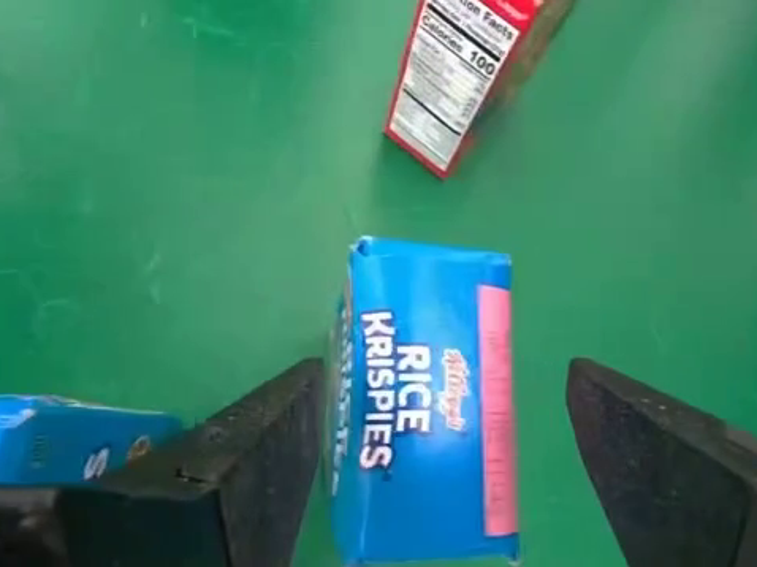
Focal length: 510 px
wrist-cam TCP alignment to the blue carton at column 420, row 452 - 7 mm left / 6 mm down.
